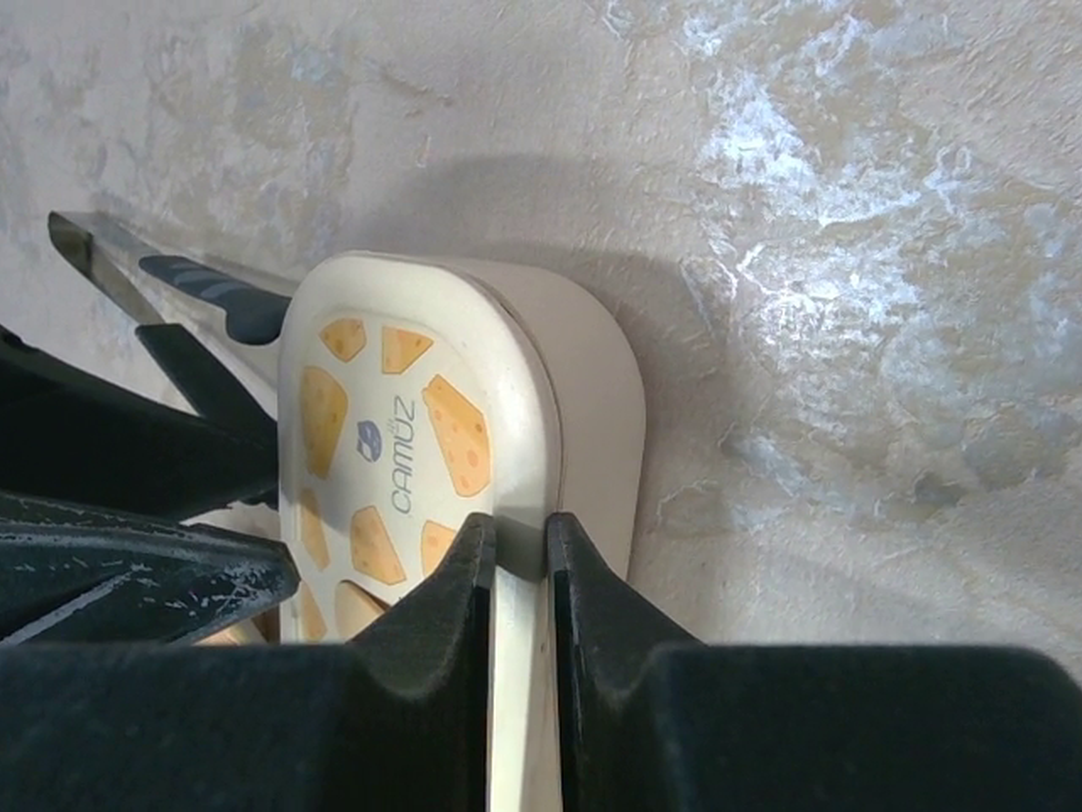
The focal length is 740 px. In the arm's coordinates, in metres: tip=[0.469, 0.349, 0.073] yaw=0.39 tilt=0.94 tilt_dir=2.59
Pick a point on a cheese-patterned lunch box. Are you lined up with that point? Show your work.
Cheese-patterned lunch box: at (389, 432)
Where the gripper would land if it went straight down: (636, 507)
Offset right in the picture ≈ -0.038 m
Offset up in the picture ≈ 0.020 m
Picture right, in the arm's axes = (cos(yaw), sin(yaw)) = (cos(0.39), sin(0.39)) = (0.925, 0.380)
Picture up, in the arm's axes = (-sin(yaw), cos(yaw)) = (-0.380, 0.925)
Move = offset right * picture right + offset up * picture up = -0.038 * (0.925, 0.380) + 0.020 * (-0.380, 0.925) = (-0.043, 0.004) m
Target = tip + move = (0.469, 0.349) + (-0.043, 0.004) = (0.426, 0.353) m
Distance to move = sqrt((-0.043)^2 + 0.004^2) = 0.043 m
Lined up (within 0.02 m)? 0.043 >= 0.02, so no
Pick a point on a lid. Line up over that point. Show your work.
Lid: at (360, 362)
Where the gripper would land if it went straight down: (636, 507)
Offset right in the picture ≈ -0.047 m
Offset up in the picture ≈ 0.036 m
Picture right, in the arm's axes = (cos(yaw), sin(yaw)) = (cos(0.39), sin(0.39)) = (0.925, 0.380)
Picture up, in the arm's axes = (-sin(yaw), cos(yaw)) = (-0.380, 0.925)
Move = offset right * picture right + offset up * picture up = -0.047 * (0.925, 0.380) + 0.036 * (-0.380, 0.925) = (-0.057, 0.015) m
Target = tip + move = (0.469, 0.349) + (-0.057, 0.015) = (0.412, 0.364) m
Distance to move = sqrt((-0.057)^2 + 0.015^2) = 0.059 m
Lined up already (within 0.02 m)? 0.059 >= 0.02, so no
